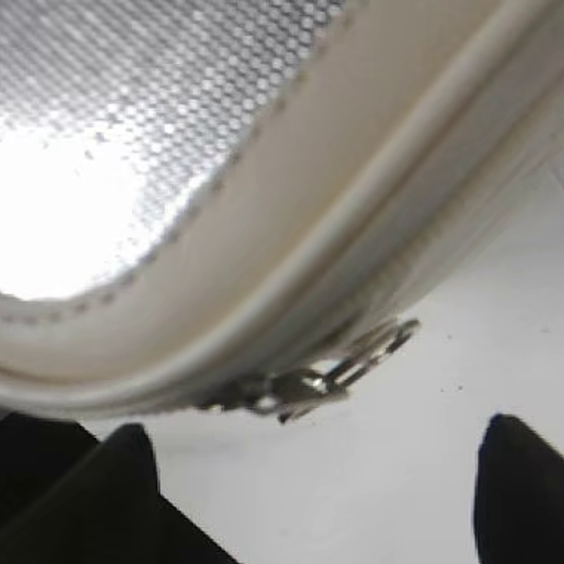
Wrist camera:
> Tell me how to nudge the arm so it's aiming right at the bag at <125, 207>. Answer in centimeters. Count left and down as positive.
2.1, -5.3
